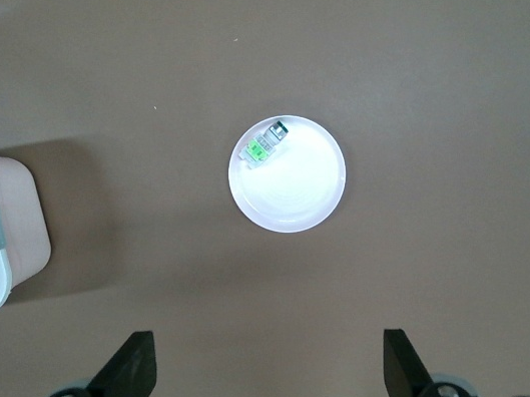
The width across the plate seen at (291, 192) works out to 185 mm.
